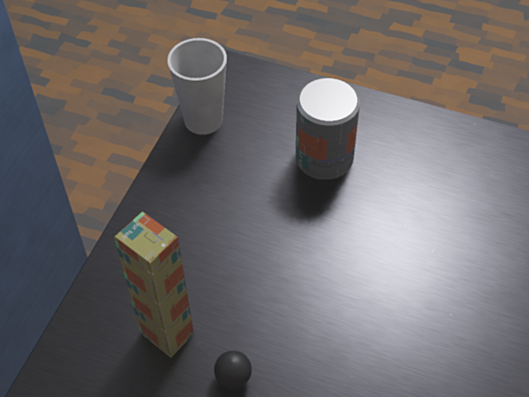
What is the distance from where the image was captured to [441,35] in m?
2.527

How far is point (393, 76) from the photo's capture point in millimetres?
2434

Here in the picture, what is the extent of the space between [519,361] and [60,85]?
178.1cm

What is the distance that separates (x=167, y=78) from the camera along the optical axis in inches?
96.09

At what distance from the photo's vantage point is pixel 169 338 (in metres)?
0.916

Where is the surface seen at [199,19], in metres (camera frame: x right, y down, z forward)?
(-0.192, -0.528, 2.583)

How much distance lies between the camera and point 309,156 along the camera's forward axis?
1058 millimetres

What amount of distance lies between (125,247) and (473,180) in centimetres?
48.0

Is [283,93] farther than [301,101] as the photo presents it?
Yes

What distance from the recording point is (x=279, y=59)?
8.139ft

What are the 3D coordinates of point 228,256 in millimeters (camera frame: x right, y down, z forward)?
(-42, 68, 1024)

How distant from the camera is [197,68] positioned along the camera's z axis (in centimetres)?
111.2

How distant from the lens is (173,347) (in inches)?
36.92

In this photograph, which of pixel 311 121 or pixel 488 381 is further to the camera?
pixel 311 121

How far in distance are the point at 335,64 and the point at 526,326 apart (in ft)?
5.221

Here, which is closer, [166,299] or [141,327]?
[166,299]

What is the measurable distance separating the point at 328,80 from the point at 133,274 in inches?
13.85
